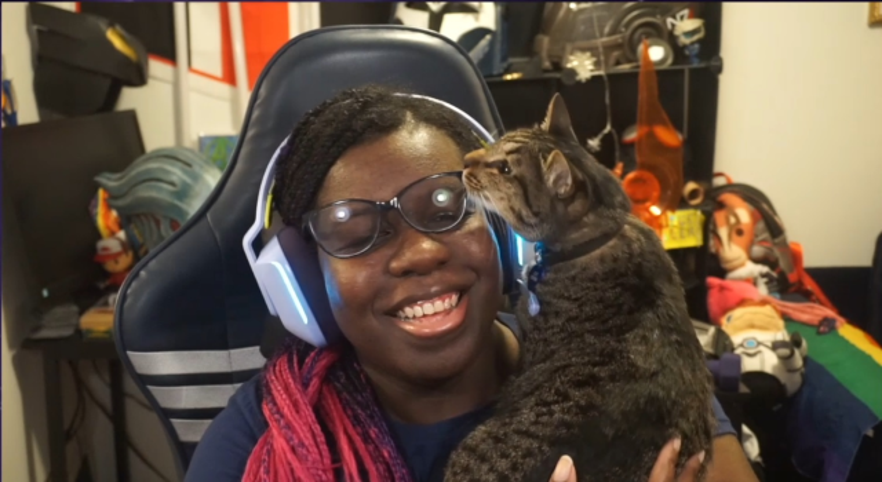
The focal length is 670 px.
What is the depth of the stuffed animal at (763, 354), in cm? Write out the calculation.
Edge pixels: (726, 313), (795, 392)
Real size ≈ 19.3 cm
Size in pixels = sqrt((795 - 726)^2 + (392 - 313)^2) = 105 px
Distance = focal length * real size / size in pixels = 670 * 19.3 / 105 = 123.2 cm
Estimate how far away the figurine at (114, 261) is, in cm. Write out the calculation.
Edge pixels: (100, 239), (119, 285)
Real size ≈ 12.2 cm
Size in pixels = sqrt((119 - 100)^2 + (285 - 239)^2) = 50 px
Distance = focal length * real size / size in pixels = 670 * 12.2 / 50 = 163.5 cm
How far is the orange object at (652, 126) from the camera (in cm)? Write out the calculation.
Edge pixels: (647, 41), (647, 224)
Real size ≈ 34.0 cm
Size in pixels = 224 - 41 = 183 px
Distance = focal length * real size / size in pixels = 670 * 34.0 / 183 = 124.5 cm
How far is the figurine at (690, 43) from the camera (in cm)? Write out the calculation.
Edge pixels: (690, 18), (690, 63)
Real size ≈ 10.7 cm
Size in pixels = 63 - 18 = 45 px
Distance = focal length * real size / size in pixels = 670 * 10.7 / 45 = 159.3 cm
